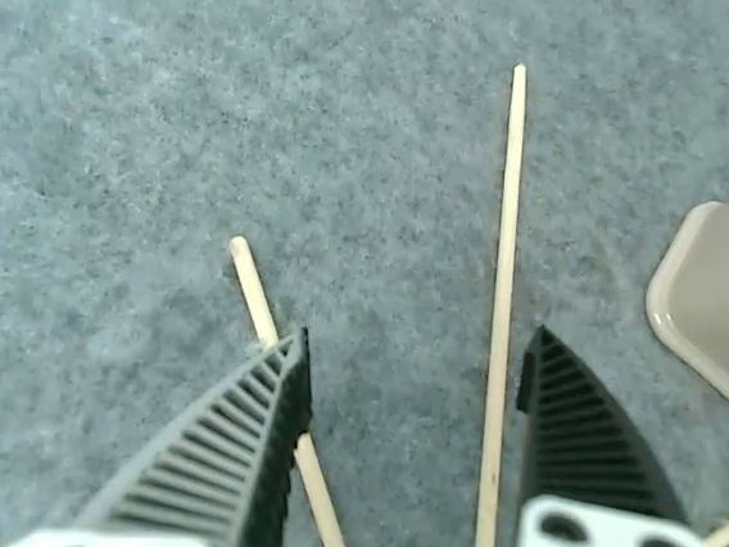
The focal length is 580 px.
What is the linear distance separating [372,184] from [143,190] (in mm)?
73

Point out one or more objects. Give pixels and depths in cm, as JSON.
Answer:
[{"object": "basket", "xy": [727, 298], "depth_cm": 20.0}, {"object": "long chopstick", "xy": [502, 286], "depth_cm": 20.0}]

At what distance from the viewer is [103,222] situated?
172 mm

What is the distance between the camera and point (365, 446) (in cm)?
17.5

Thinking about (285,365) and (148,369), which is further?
(148,369)

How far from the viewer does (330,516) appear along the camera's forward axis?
167mm

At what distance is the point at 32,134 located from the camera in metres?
0.175

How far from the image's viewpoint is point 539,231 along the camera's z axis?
211 millimetres

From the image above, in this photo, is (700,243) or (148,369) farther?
(700,243)

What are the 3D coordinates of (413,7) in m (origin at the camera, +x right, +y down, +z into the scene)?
(0.019, -0.103, 0.224)

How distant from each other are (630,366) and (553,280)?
4.1 centimetres

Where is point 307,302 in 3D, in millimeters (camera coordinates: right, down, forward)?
(-18, 9, 181)

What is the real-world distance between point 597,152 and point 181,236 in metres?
0.161

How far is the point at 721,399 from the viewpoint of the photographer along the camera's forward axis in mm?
211

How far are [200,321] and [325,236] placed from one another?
47 millimetres

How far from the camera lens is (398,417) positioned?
0.179 metres

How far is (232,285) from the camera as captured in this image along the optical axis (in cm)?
17.6
